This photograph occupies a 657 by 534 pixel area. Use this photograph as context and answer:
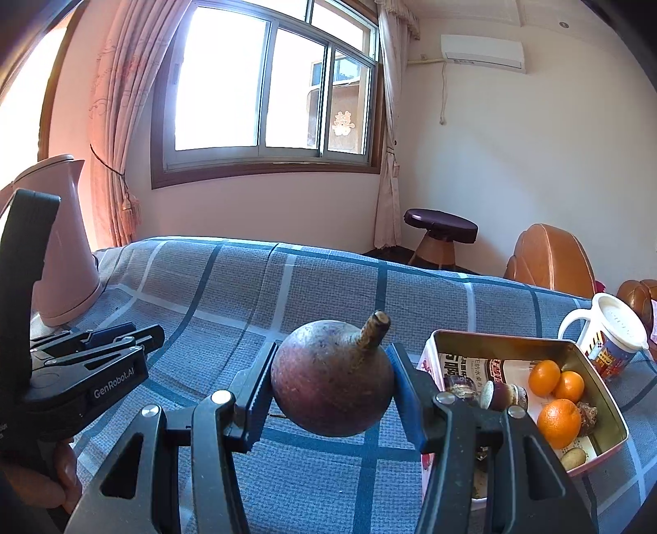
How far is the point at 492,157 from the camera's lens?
1676mm

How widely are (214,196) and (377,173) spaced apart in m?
1.50

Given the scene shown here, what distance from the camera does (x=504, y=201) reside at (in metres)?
1.76

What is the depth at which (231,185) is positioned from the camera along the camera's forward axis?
112.2 cm

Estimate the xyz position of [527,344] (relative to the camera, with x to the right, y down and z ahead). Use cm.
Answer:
(20.0, 6.3, 19.4)

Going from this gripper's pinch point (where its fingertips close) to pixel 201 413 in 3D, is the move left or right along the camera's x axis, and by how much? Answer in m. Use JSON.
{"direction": "left", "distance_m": 0.043}

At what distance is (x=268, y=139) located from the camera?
4.201 feet

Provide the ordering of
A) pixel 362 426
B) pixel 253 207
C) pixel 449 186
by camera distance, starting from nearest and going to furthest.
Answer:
pixel 362 426
pixel 253 207
pixel 449 186

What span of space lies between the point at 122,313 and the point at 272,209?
1237 mm

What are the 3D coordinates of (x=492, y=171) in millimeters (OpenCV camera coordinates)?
(1412, -981, 1725)

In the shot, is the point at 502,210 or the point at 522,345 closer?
the point at 522,345

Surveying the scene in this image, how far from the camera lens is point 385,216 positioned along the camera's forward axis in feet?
7.30

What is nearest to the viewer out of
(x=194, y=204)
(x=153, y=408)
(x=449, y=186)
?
(x=153, y=408)

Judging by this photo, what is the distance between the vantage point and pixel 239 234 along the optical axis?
1.27 m

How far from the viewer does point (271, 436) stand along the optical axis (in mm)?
152

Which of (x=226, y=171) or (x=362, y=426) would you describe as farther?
(x=226, y=171)

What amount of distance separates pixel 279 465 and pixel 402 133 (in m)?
2.62

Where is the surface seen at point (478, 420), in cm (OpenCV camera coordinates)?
(5.0, 4.6, 6.5)

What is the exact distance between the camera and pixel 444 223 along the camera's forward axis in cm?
165.0

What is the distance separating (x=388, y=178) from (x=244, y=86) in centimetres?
147.1

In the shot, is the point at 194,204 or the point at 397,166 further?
the point at 397,166

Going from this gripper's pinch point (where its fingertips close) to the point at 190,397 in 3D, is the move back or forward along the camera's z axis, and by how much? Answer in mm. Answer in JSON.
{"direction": "forward", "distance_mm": 41}

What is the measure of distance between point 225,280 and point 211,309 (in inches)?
1.60

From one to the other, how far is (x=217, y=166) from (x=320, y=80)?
102.9 cm

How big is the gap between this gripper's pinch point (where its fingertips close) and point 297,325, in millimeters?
132

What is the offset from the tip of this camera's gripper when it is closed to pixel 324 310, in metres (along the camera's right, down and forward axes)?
(-0.008, -0.007, 0.134)

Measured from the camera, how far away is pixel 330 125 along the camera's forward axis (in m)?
1.57
